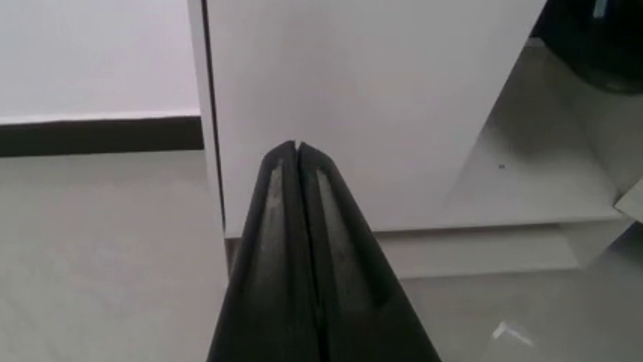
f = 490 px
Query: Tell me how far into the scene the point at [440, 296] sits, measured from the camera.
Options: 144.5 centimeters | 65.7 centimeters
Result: 65.7 centimeters
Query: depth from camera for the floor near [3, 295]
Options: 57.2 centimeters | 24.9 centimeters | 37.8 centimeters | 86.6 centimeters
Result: 57.2 centimeters
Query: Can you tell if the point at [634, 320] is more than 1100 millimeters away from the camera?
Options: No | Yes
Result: No
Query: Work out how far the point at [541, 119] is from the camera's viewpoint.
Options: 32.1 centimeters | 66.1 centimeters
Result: 66.1 centimeters
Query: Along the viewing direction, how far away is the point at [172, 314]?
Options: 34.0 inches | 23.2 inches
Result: 23.2 inches
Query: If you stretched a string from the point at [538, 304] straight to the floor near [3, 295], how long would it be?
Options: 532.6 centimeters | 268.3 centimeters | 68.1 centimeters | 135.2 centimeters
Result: 68.1 centimeters
